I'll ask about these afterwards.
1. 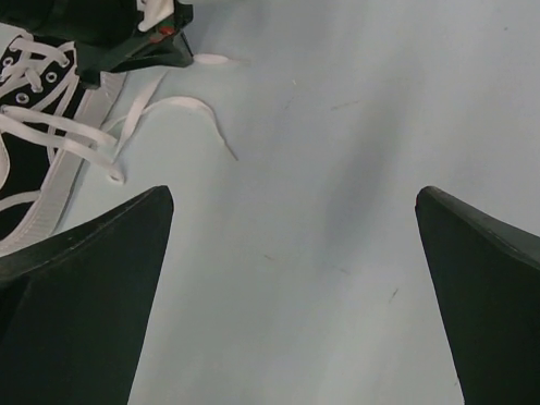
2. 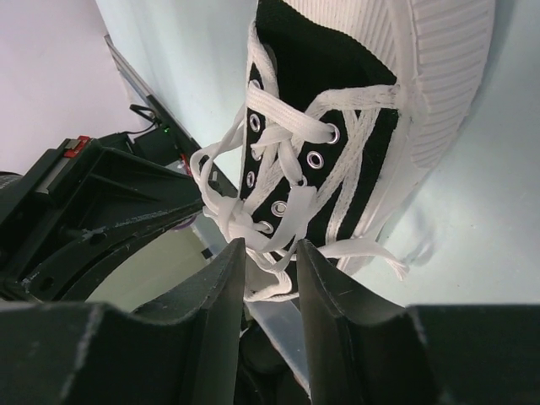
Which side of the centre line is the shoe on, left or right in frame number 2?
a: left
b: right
b
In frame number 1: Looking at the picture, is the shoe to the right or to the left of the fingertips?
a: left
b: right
a
